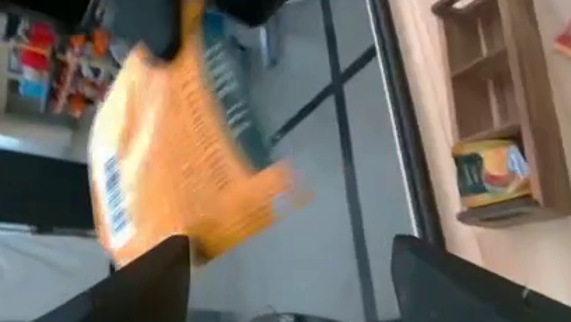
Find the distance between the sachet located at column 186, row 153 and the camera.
From where the picture was taken, the sachet located at column 186, row 153 is about 0.11 meters away.
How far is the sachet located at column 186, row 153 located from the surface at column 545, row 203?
The sachet located at column 186, row 153 and the surface at column 545, row 203 sit about 0.37 meters from each other.
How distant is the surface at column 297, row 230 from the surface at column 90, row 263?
The Euclidean distance from the surface at column 90, row 263 to the surface at column 297, row 230 measures 2.85 meters.
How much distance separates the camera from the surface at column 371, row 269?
From the lens, the surface at column 371, row 269 is about 1.81 meters away.
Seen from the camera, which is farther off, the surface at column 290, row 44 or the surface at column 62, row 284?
Comparing how far the surface at column 290, row 44 and the surface at column 62, row 284 are from the camera, the farther is the surface at column 62, row 284.
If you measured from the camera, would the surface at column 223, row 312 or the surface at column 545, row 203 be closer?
Out of the surface at column 223, row 312 and the surface at column 545, row 203, closest to the camera is the surface at column 545, row 203.
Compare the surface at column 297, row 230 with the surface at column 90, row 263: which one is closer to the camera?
Depth-wise, of the surface at column 297, row 230 and the surface at column 90, row 263, the nearer is the surface at column 297, row 230.
